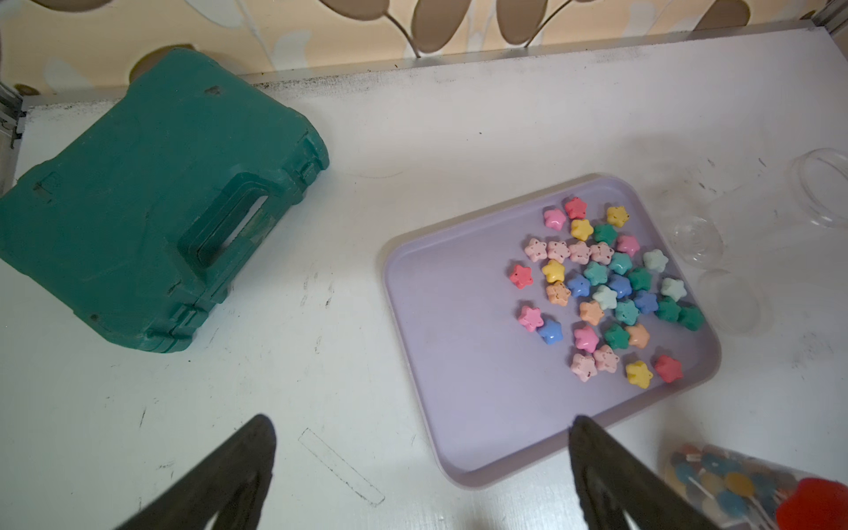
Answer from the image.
1. The green plastic tool case near [119, 217] is the target. How far do I shift sideways and vertically to align?
Go 261 millimeters to the left and 6 millimeters up.
2. sideways move needed to align with the lilac tray near [501, 394]?
Roughly 75 millimeters to the right.
3. how far do the fingers have to go forward to get to the lilac tray near [501, 394]
Approximately 138 millimeters.
